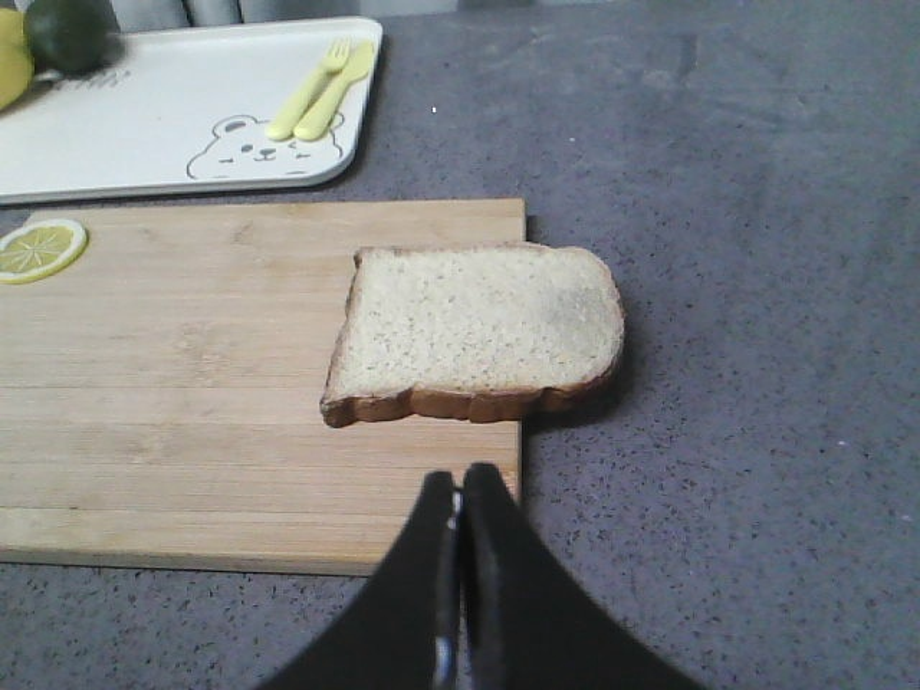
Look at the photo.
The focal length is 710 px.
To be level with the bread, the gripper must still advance 216 mm.
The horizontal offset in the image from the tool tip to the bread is 9 mm right.
